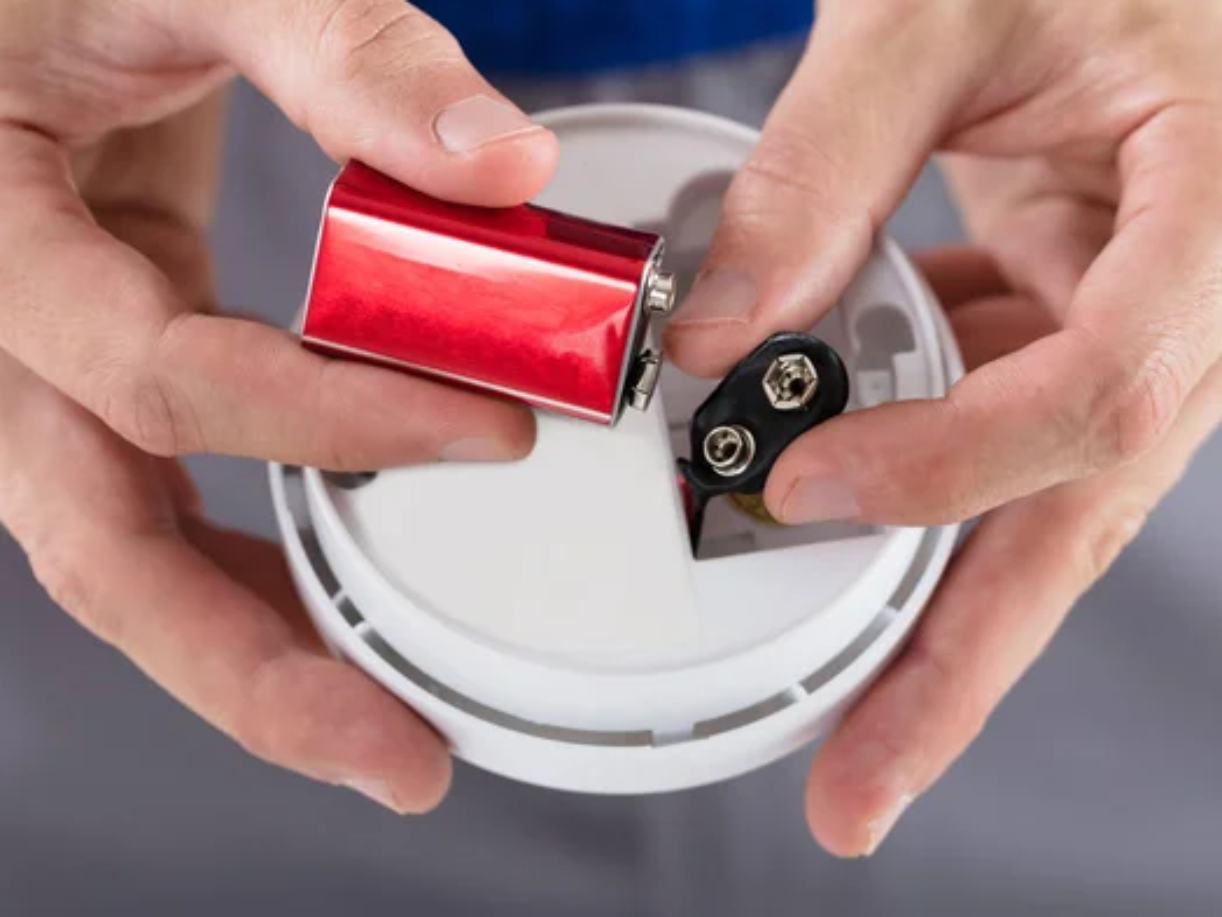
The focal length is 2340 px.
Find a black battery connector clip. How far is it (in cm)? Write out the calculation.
Pixel: (759, 418)
Endpoints: (686, 509), (826, 344)
Span in the image = sqrt((826 - 686)**2 + (509 - 344)**2) = 216 px
True span ~ 2.9 cm
Distance from the camera = focal length * true span / span in the image = 2340 * 2.9 / 216 = 31.4 cm
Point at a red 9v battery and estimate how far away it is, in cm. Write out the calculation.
Pixel: (486, 295)
Endpoints: (318, 253), (658, 355)
Span in the image = sqrt((658 - 318)**2 + (355 - 253)**2) = 355 px
True span ~ 4.5 cm
Distance from the camera = focal length * true span / span in the image = 2340 * 4.5 / 355 = 29.7 cm
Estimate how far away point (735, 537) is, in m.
0.336
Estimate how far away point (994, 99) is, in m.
0.352
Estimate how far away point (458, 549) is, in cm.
32.1
